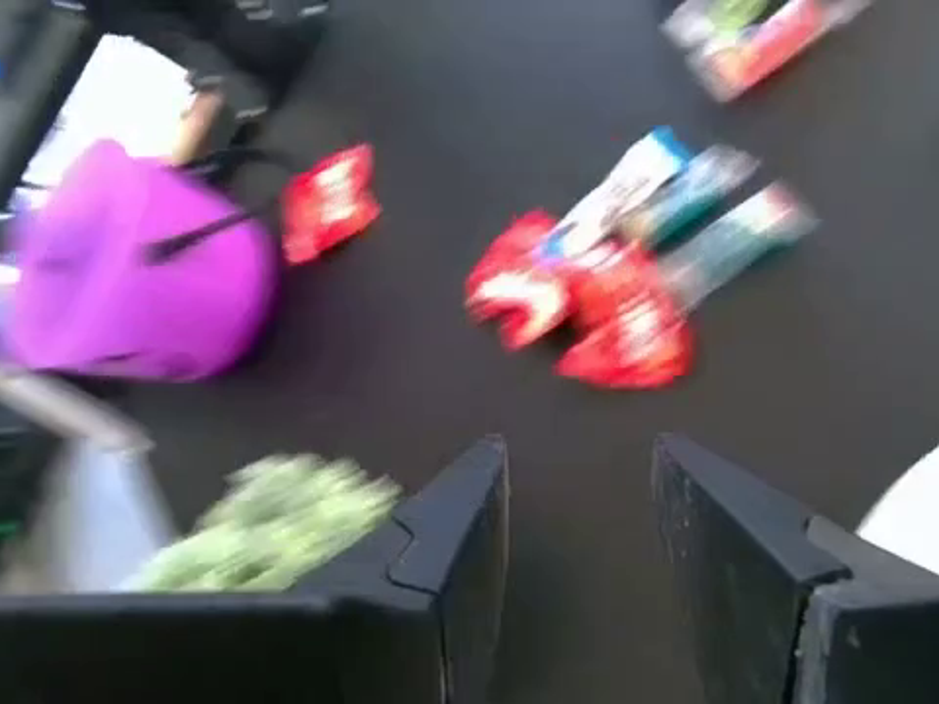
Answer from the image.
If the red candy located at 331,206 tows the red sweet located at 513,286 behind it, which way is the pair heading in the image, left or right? left
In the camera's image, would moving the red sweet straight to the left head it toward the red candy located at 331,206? yes
